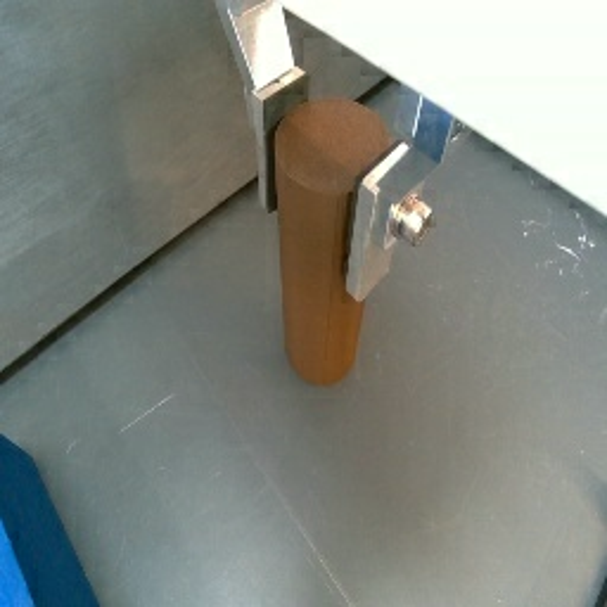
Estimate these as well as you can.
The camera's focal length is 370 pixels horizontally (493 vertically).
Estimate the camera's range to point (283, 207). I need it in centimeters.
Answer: 14.0 centimeters
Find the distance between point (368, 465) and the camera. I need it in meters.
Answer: 0.177 meters
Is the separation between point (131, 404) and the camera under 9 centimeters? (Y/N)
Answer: N
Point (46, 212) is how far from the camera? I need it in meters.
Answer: 0.207 meters
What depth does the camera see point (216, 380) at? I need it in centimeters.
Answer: 20.2 centimeters
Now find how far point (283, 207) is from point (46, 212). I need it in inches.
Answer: 6.0 inches
